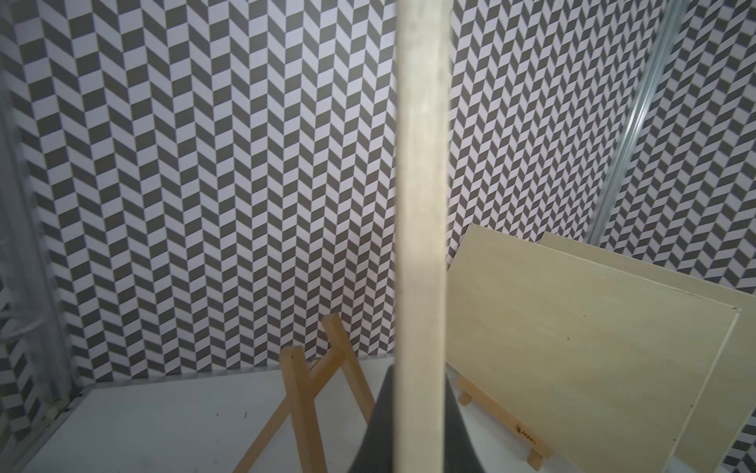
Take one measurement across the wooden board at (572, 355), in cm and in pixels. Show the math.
Actual size ≈ 28.8 cm
Edges: (545, 441), (602, 265)
Size in the image = √((602 − 545)² + (441 − 265)²) = 185 px
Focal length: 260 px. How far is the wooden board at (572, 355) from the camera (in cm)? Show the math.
Distance = focal length × actual size ÷ size in the image = 260 × 28.8 ÷ 185 = 40.5 cm
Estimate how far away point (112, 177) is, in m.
0.42
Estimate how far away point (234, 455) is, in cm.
42.1
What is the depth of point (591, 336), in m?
0.43
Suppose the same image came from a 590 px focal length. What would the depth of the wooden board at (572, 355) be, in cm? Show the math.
Distance = focal length × actual size ÷ size in the image = 590 × 28.8 ÷ 185 = 91.8 cm
